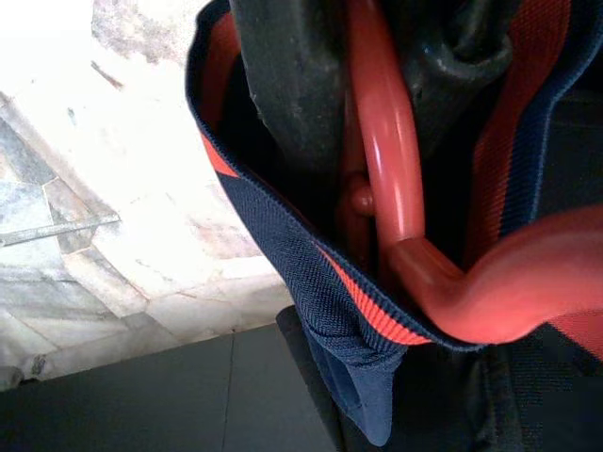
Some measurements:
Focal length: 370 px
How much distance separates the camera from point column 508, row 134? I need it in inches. Roughly 2.7 inches from the viewpoint.
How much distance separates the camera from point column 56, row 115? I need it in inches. Roughly 31.7 inches from the viewpoint.
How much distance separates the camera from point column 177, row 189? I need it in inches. Roughly 36.7 inches from the viewpoint.
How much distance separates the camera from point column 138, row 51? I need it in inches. Roughly 28.3 inches from the viewpoint.
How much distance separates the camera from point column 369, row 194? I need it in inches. Roughly 2.6 inches from the viewpoint.
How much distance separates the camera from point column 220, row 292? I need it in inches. Roughly 46.7 inches from the viewpoint.
